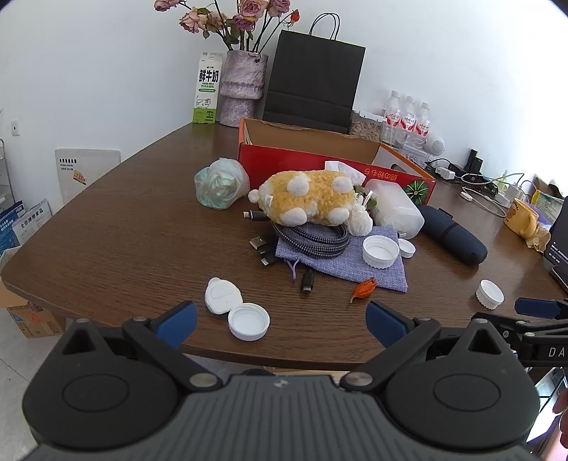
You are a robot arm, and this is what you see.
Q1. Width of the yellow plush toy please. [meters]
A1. 0.050 m

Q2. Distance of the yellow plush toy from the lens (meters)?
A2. 0.243 m

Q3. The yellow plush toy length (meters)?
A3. 0.111 m

